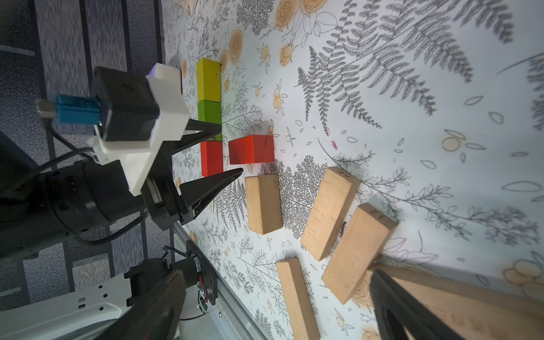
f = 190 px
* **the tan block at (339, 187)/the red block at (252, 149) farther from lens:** red block
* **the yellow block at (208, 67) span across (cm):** 3.6
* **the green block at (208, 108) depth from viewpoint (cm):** 31.2
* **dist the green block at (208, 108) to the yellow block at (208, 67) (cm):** 5.8
